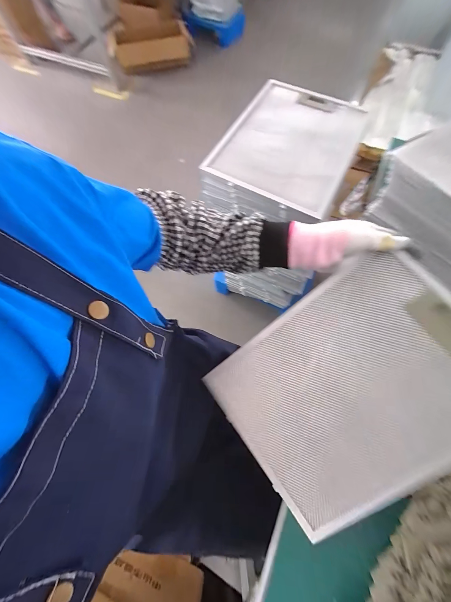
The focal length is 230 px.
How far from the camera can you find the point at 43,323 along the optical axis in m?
0.161

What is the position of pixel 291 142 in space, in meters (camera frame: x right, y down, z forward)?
(0.142, -0.340, 0.499)

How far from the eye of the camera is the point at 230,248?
0.337m

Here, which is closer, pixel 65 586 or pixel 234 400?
pixel 65 586

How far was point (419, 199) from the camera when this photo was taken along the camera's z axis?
35.8 cm

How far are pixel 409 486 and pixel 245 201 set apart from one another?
510 millimetres

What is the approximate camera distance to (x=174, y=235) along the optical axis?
12.61 inches

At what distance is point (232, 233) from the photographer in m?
0.323

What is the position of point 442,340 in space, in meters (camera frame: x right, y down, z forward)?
(0.266, 0.048, 0.284)

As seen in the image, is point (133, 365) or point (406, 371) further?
point (406, 371)

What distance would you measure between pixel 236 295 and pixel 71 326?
3.608ft

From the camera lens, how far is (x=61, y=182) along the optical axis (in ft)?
0.591

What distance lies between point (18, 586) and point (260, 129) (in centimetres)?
71.0

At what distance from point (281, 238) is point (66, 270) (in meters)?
0.243

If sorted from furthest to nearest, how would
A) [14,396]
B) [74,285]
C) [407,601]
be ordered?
[407,601], [74,285], [14,396]

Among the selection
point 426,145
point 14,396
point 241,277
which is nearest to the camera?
point 14,396

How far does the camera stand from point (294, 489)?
0.324 meters

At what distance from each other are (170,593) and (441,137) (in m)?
1.044

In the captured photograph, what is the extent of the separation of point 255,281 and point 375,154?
1.290 metres

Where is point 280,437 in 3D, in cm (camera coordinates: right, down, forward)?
(8.3, 20.6, 35.0)

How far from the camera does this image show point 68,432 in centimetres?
16.7

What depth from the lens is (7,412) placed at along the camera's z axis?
0.470ft

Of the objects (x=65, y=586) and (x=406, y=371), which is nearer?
(x=65, y=586)
